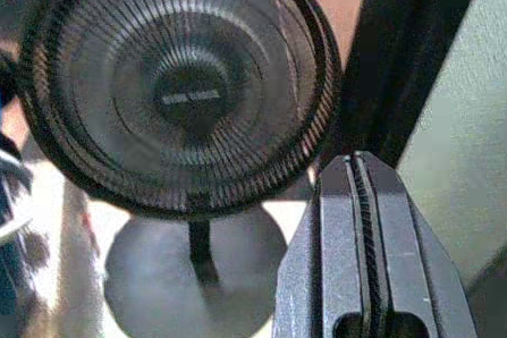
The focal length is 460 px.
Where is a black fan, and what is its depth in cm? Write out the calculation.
Location: (176, 75)
Endpoints: (80, 186), (339, 71)
Apparent size = sqrt((339 - 80)^2 + (186 - 71)^2) = 283 px
Physical size ≈ 30.9 cm
Distance from the camera = focal length * physical size / apparent size = 460 * 30.9 / 283 = 50.2 cm
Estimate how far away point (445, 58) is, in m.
0.415
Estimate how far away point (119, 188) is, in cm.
50.8
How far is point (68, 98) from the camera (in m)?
0.481
